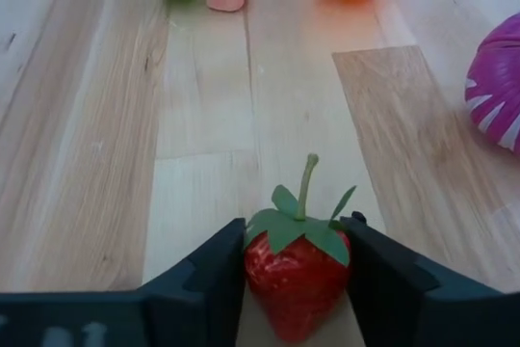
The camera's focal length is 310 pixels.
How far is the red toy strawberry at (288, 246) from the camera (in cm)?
8.5
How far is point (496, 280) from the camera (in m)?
0.10
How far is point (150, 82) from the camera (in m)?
0.16
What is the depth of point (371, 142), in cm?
13.3
